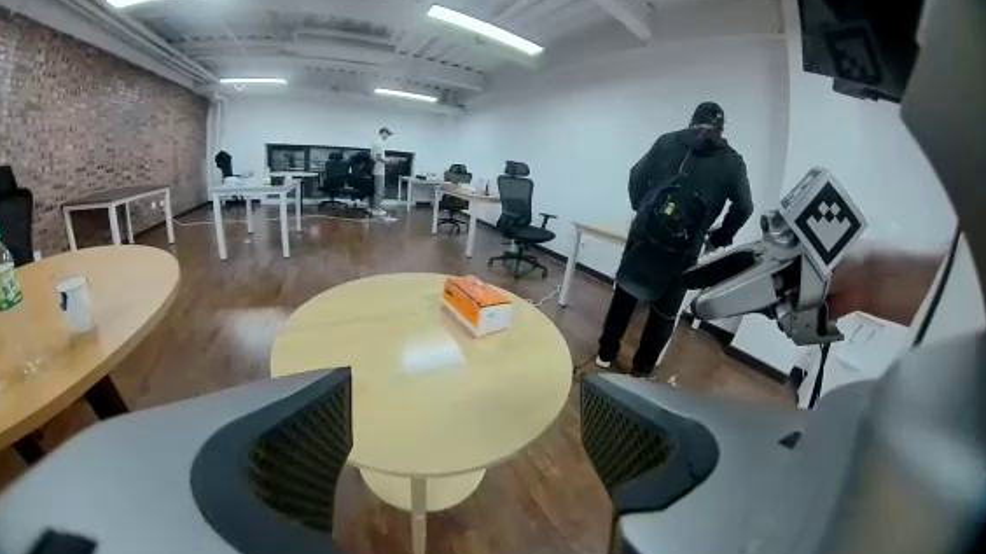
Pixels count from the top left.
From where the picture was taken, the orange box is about 52 cm away.
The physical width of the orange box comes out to 10 cm.
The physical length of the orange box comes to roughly 16 cm.
